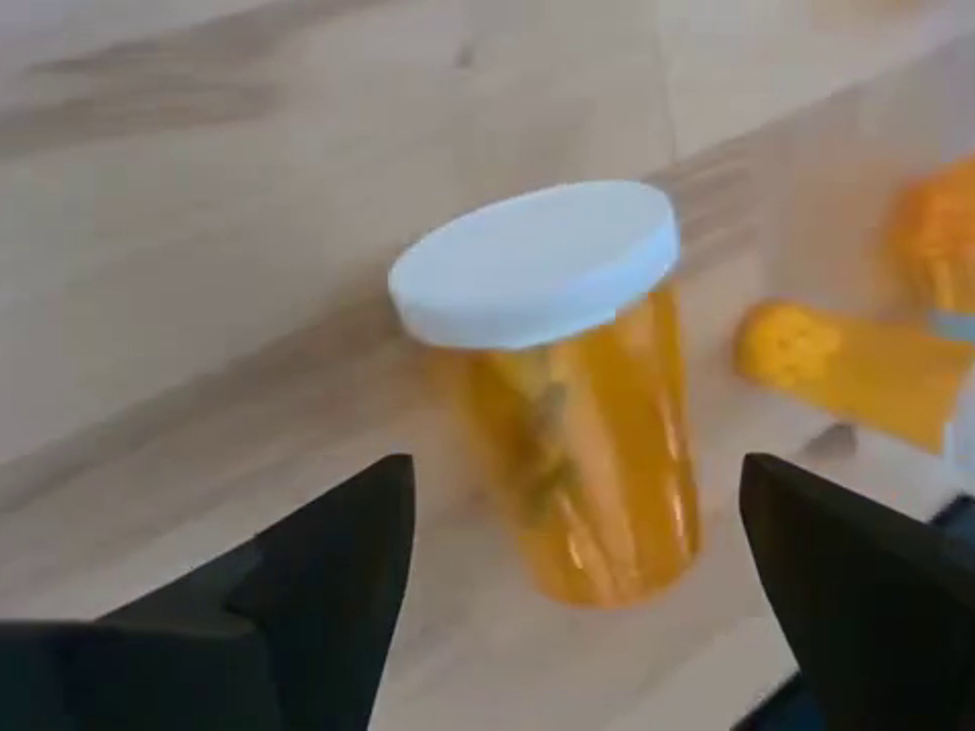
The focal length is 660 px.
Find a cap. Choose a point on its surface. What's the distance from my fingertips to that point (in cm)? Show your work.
Where the fingertips would meet: at (583, 486), depth ≈ 11.0 cm
Cap: at (533, 267), depth ≈ 9.5 cm
Forward = object depth − fingertip depth = 9.5 − 11.0 = -1.5 cm
Right of the fingertips ≈ -0.9 cm
Down from the fingertips ≈ -3.4 cm
Straight-line distance = √(forward² + right² + down²) = √((-1.5)² + (-0.9)² + (-3.4)²) = 3.8 cm
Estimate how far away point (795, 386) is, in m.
0.159
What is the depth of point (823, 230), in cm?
17.2
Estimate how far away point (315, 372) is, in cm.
11.6
